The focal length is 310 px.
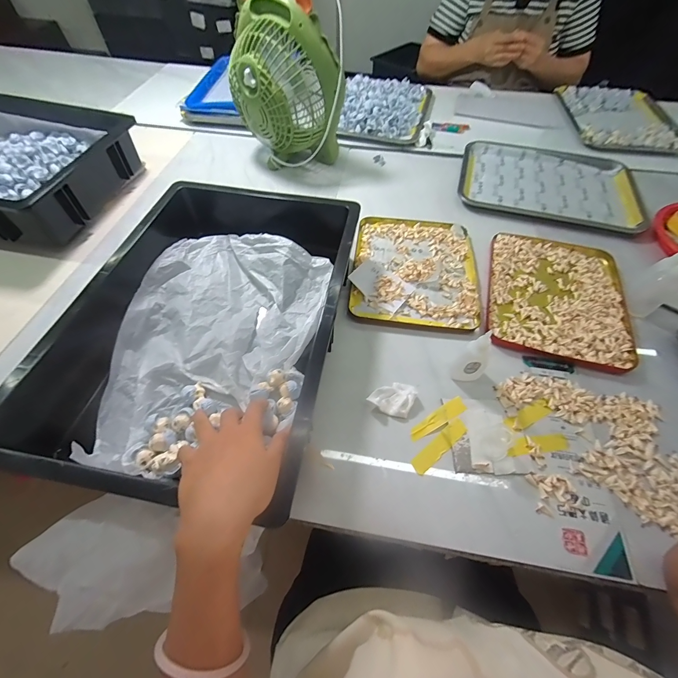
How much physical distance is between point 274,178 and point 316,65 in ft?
0.698

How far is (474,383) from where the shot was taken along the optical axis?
16.50 inches

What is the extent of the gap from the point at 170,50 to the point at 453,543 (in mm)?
2728

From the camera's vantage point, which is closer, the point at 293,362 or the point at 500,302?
the point at 293,362

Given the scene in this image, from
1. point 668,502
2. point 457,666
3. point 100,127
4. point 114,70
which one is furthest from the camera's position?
point 114,70

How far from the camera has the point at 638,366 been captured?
437mm

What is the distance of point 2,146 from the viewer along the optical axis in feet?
2.066

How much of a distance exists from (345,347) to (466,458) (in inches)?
8.42

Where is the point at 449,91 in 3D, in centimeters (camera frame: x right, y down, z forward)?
(32.8, -73.4, 92.3)

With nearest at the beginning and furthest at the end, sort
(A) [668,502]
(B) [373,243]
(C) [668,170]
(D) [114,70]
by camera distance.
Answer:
(A) [668,502], (B) [373,243], (C) [668,170], (D) [114,70]

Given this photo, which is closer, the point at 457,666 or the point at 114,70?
the point at 457,666

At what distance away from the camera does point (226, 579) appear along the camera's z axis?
21.7 cm

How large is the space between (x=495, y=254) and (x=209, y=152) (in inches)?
26.08

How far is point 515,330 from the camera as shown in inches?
18.28

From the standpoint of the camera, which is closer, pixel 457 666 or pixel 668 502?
pixel 457 666

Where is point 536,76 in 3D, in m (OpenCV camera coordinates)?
(0.620, -0.825, 0.978)

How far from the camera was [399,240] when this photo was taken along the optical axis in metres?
0.575

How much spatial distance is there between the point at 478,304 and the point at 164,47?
2.532m

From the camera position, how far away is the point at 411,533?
32.9 centimetres

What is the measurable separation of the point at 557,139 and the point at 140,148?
3.397ft

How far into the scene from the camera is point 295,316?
46.9 centimetres

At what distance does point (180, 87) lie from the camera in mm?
908

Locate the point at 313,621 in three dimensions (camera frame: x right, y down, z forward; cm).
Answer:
(-3.0, 33.4, 36.9)
